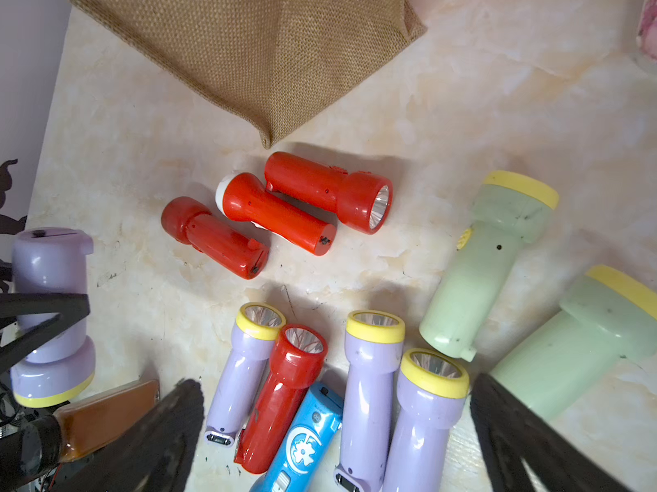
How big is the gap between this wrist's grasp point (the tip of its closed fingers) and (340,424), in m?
0.159

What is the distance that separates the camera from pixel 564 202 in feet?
0.640

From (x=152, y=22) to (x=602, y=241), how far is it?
0.328 meters

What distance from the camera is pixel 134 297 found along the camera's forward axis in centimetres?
38.3

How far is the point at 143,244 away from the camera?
0.384m

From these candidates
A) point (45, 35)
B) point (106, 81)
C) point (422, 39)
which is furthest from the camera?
point (45, 35)

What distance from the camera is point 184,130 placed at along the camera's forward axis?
36.7 centimetres

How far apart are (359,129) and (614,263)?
0.716 ft

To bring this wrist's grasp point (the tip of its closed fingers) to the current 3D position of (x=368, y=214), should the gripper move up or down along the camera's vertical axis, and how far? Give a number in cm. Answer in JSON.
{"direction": "up", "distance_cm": 7.1}

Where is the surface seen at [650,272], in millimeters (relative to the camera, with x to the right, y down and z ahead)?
(211, 16, 175)

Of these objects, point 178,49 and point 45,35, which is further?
point 45,35

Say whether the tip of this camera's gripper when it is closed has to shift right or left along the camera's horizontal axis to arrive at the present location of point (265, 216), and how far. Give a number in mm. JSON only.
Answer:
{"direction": "left", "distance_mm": 62}

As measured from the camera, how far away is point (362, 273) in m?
0.254

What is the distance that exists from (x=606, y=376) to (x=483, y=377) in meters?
0.168

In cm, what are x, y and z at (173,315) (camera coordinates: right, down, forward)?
(-19.1, 7.9, 35.0)

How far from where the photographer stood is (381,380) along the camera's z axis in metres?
0.207

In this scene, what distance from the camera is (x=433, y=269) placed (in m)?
0.229

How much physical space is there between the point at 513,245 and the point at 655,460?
0.490ft

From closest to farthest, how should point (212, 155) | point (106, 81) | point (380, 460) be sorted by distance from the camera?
point (380, 460) < point (212, 155) < point (106, 81)

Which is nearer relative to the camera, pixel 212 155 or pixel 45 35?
pixel 212 155

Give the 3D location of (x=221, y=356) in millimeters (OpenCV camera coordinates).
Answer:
(-118, 114, 315)

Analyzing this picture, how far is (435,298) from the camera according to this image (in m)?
0.202

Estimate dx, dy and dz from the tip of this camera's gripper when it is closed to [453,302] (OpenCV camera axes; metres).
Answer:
(0.084, -0.011, 0.094)

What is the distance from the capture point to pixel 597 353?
6.23 inches

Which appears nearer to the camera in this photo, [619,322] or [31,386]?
[619,322]

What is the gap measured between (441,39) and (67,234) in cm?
33.4
